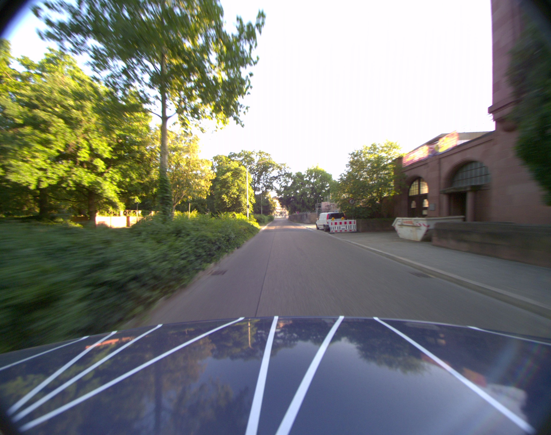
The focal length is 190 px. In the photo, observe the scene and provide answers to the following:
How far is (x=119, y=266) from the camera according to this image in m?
3.37

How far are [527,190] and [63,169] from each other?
2556 centimetres

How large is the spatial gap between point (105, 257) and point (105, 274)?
0.33 metres

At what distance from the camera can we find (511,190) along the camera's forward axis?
814 cm

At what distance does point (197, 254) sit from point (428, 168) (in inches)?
602

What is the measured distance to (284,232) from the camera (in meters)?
20.0

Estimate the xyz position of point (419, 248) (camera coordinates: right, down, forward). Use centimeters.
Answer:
(667, 136, 902)

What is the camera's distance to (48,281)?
2410 millimetres

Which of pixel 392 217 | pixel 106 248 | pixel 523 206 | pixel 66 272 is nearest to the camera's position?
pixel 66 272

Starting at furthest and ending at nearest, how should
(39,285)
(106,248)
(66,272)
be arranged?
(106,248)
(66,272)
(39,285)

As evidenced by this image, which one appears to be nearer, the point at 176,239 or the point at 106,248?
the point at 106,248

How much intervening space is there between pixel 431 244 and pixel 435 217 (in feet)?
11.9

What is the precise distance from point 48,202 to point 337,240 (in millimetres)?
31838

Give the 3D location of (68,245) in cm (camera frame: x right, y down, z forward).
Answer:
(-399, 49, 370)

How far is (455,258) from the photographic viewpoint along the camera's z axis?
7022 millimetres

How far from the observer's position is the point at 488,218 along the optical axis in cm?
945

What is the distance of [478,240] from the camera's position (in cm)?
671

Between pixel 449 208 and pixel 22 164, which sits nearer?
pixel 449 208

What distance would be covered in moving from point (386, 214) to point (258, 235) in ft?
36.2

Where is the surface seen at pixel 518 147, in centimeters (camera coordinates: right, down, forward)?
(654, -194, 523)

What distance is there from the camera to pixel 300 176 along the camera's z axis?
205 ft

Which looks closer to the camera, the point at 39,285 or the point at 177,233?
the point at 39,285

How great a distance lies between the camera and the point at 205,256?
6.28 m
